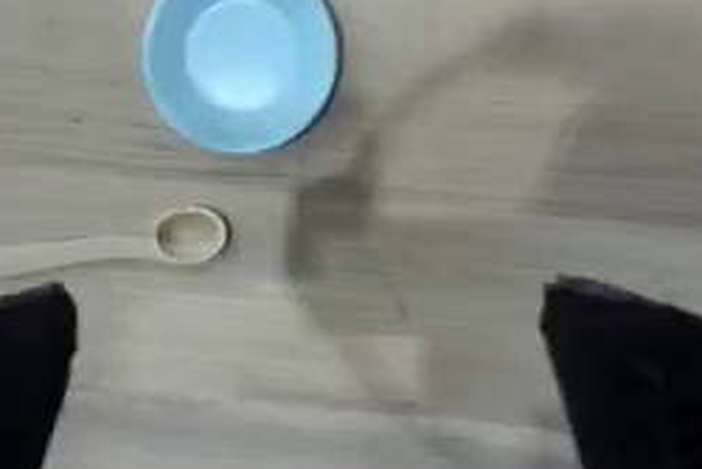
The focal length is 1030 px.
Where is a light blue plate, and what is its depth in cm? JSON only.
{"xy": [242, 35], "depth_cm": 41.5}
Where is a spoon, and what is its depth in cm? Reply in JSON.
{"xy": [192, 234], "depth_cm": 43.1}
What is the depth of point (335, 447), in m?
0.436
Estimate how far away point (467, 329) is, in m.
0.423
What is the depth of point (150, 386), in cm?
44.3
